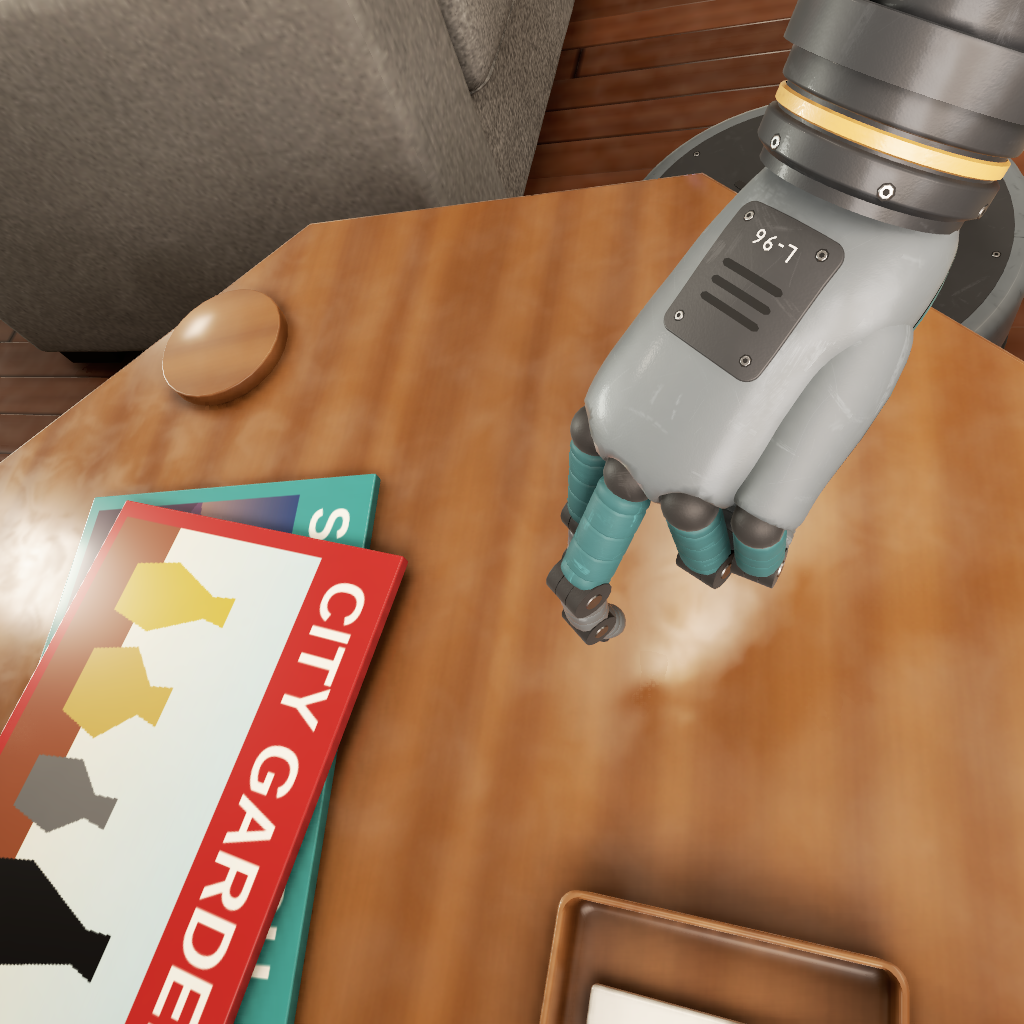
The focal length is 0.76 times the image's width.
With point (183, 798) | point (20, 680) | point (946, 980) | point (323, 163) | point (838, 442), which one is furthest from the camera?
point (323, 163)

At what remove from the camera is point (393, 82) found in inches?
30.54

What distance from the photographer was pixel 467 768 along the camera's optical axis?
0.388m

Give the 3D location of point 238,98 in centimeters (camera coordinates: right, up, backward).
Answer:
(-28.3, 42.8, -81.2)

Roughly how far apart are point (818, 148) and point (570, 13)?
4.900 ft

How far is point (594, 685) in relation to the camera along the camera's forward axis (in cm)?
38.8

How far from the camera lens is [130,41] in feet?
2.546

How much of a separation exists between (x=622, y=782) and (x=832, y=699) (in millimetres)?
103

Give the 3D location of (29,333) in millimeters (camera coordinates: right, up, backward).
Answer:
(-835, 309, -1359)

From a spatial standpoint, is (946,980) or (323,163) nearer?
(946,980)

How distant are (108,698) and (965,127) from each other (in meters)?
0.468

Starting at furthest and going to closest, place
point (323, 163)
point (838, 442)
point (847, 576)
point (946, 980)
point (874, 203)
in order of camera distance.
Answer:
point (323, 163) > point (847, 576) > point (946, 980) > point (838, 442) > point (874, 203)

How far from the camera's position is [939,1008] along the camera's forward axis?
29.7cm

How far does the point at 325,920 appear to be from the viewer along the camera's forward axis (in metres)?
0.374

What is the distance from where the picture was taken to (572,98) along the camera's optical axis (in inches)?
55.52

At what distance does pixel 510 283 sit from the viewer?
0.525 m

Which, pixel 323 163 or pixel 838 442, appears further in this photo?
pixel 323 163

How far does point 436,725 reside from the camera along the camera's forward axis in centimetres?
40.2

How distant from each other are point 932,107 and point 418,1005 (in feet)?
1.236

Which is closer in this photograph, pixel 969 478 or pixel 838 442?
pixel 838 442

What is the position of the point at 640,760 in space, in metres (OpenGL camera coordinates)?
(0.060, -0.116, -0.367)

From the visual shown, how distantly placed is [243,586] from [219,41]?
59.3 centimetres

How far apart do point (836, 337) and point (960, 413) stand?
0.248 metres
